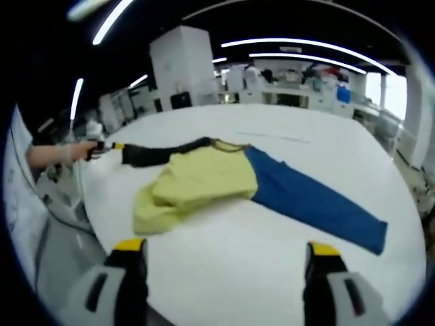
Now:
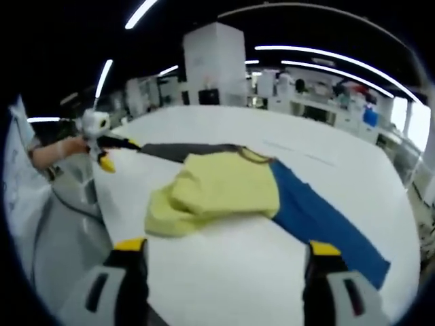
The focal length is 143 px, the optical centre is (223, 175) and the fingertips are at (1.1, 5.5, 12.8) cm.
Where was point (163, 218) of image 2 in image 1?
[149, 217]
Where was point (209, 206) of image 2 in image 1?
[188, 196]
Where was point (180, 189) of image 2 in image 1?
[162, 187]
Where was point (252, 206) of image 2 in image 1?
[231, 191]
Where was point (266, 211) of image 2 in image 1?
[244, 193]
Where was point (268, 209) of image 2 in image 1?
[246, 191]
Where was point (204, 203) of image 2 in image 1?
[184, 194]
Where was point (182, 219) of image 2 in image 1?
[166, 214]
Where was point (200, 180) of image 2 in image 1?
[179, 176]
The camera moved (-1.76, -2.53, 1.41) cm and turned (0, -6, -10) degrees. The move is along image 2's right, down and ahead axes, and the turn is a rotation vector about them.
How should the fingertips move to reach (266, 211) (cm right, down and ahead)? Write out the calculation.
Match in image 1: (244, 193)
Lens distortion: too large to triangulate
Depth ≈ 26.2 cm
Right of the camera ≈ 8.2 cm
Down from the camera ≈ 7.0 cm
From the fingertips = (right, down, depth) - fingertips = (8.2, 7.0, 26.2) - (1.1, 5.5, 12.8) = (7.1, 1.5, 13.4) cm
Is that point where the fingertips would close? no
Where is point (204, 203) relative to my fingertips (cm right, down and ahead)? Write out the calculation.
Match in image 1: (184, 194)
Lens distortion: small
Without the rotation = (184, 194) rotated by (0, 6, 10) degrees = (197, 188)
Disparity in y = 188 - 203 = -15 px
Pixels from centre = 188 - 175 = 13 px
Depth = (focal length * move down - pixels from centre * move ahead) / disparity = (143 * (-2.53) - 13 * 1.41) / (-15) = (-361.79 - 18.33) / (-15) = -380.12 / (-15) = 25.3 cm
Right of the camera = (x - centre x) * depth / focal length = (204 - 223) * 25.3 / 143 = -3.4 cm
Down from the camera = (y - centre y) * depth / focal length = (203 - 175) * 25.3 / 143 = 5.0 cm
From the fingertips = (right, down, depth) - fingertips = (-3.4, 5.0, 25.3) - (1.1, 5.5, 12.8) = (-4.5, -0.5, 12.5) cm
Is that point where the fingertips would close? no
